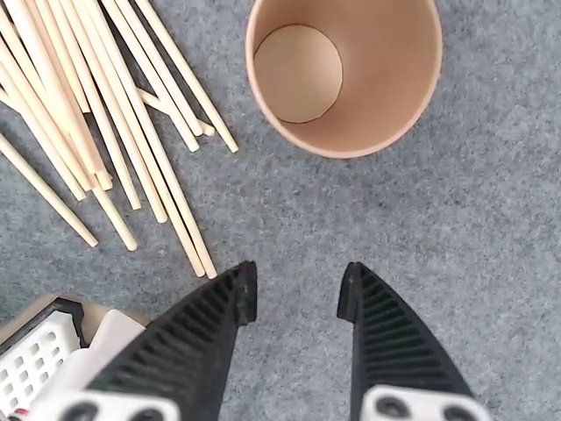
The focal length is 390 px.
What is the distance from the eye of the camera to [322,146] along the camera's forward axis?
15.4cm

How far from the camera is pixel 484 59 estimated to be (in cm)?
25.2

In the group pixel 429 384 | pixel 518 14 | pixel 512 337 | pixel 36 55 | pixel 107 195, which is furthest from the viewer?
pixel 512 337

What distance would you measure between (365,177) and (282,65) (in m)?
0.09

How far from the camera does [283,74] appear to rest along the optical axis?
0.23 meters

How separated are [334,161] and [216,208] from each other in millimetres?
78

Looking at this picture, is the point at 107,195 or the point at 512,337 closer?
the point at 107,195

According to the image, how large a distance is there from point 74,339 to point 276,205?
139 mm

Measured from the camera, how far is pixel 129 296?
0.24 meters

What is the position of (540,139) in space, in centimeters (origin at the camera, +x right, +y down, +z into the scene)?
(17.3, -4.9, 27.3)

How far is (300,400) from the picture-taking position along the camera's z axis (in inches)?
10.89

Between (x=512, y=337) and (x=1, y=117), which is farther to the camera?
(x=512, y=337)

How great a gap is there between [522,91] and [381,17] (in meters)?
0.15

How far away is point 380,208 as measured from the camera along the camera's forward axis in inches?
10.16

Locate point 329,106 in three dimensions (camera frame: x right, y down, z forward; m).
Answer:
(0.023, -0.062, 0.234)

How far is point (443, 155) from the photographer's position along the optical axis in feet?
0.85

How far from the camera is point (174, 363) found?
0.09m
